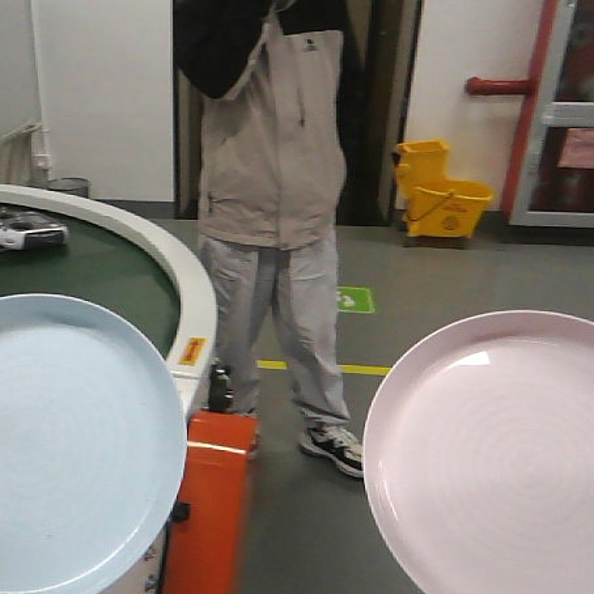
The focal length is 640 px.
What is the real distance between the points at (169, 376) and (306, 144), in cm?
125.6
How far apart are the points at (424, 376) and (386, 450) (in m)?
0.054
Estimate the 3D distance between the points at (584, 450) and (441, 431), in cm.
7.7
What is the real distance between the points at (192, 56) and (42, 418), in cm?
119.8
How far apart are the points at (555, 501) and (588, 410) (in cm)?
5.8
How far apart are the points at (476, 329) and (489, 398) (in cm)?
4.4
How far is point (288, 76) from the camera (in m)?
1.508
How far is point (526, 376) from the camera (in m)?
0.394
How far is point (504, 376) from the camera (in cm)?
39.8
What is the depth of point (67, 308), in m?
0.411
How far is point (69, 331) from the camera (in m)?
0.417
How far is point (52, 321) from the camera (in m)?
0.416
